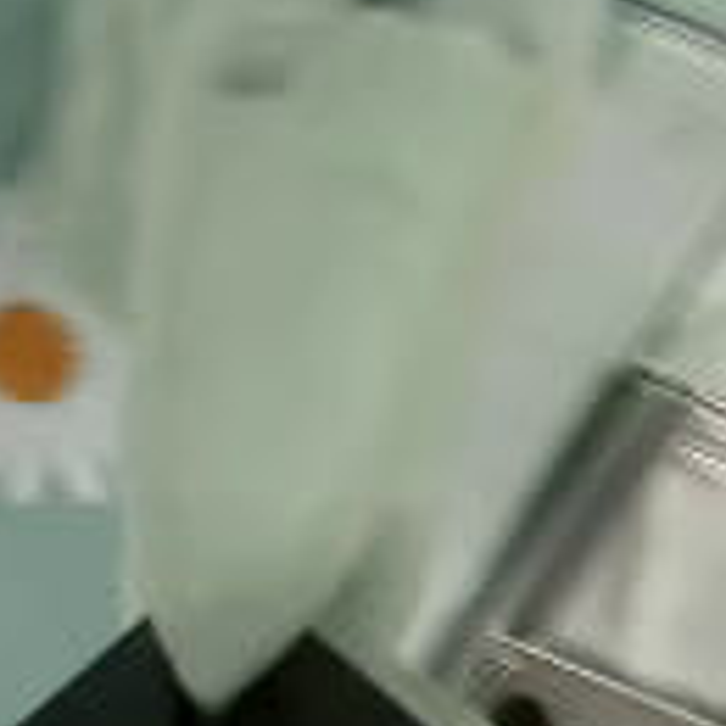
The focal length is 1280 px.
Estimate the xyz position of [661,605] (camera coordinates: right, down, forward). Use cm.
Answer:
(10.6, 8.7, 47.4)

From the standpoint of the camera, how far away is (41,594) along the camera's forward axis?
494 mm

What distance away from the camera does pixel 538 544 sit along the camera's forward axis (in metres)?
0.470

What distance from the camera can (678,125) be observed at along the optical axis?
1.369 ft

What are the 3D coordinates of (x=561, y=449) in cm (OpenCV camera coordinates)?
(6.8, 3.0, 45.7)

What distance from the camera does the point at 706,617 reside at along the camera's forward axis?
0.474 m

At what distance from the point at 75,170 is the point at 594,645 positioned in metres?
0.254

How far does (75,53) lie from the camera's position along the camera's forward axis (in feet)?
1.376

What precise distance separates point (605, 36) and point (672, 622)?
0.685 feet

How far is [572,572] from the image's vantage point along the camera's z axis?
47.3 centimetres

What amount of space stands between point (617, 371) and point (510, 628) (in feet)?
0.352

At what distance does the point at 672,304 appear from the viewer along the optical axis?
43.6 cm

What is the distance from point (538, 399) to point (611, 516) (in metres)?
0.051

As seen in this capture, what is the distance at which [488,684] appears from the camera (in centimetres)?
49.2

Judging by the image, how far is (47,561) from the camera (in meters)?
0.488

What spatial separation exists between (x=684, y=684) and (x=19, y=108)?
315 millimetres

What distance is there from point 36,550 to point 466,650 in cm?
16.9

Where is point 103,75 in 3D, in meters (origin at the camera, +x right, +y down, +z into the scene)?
(-0.086, -0.096, 0.420)
